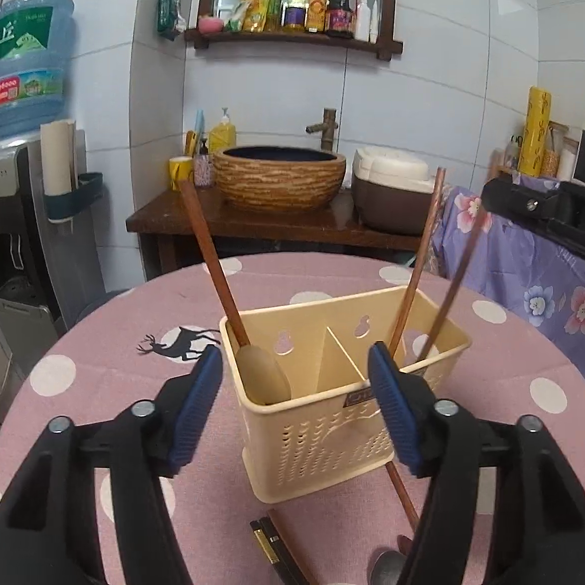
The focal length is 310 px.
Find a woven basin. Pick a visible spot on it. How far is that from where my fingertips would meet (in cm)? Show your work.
Where the fingertips would meet: at (294, 349), depth ≈ 13.1 cm
Woven basin: at (279, 179), depth ≈ 71.4 cm
Ahead = object depth − fingertip depth = 71.4 − 13.1 = 58.3 cm
Right of the fingertips ≈ -3.9 cm
Down from the fingertips ≈ -25.1 cm
Total distance = √(ahead² + right² + down²) = √(58.3² + (-3.9)² + (-25.1)²) = 63.6 cm
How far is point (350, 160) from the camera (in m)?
1.103
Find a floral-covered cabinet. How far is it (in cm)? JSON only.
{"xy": [540, 274], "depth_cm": 77.2}
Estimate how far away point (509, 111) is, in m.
0.952
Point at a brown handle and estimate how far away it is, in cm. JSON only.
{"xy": [400, 489], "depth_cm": 20.9}
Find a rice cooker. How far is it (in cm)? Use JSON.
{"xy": [395, 194], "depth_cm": 66.7}
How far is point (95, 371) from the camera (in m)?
0.295
